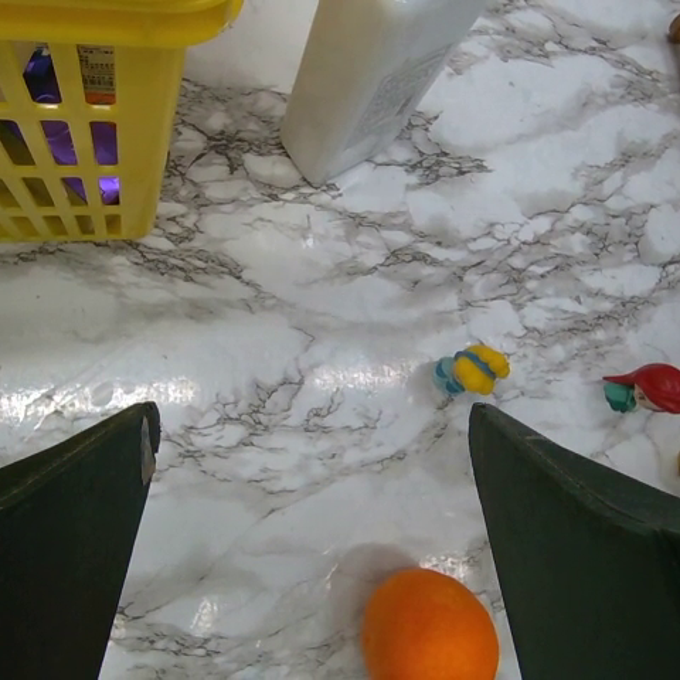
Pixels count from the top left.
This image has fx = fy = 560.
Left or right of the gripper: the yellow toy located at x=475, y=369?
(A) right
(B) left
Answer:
(A)
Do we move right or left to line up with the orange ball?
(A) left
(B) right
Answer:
(B)
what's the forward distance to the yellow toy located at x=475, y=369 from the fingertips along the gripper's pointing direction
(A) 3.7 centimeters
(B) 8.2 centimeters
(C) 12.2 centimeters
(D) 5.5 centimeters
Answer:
(C)
